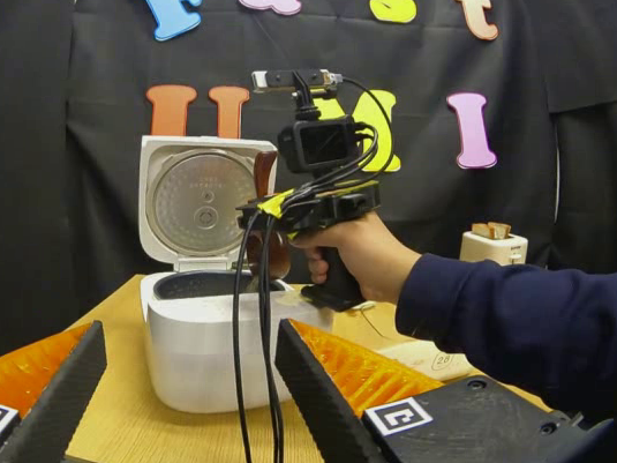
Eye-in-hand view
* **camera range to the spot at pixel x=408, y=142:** 119 centimeters
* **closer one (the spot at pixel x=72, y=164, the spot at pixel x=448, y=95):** The spot at pixel x=72, y=164
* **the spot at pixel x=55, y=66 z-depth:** 81 centimeters
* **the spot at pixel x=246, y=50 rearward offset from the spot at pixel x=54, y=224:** 14 centimeters
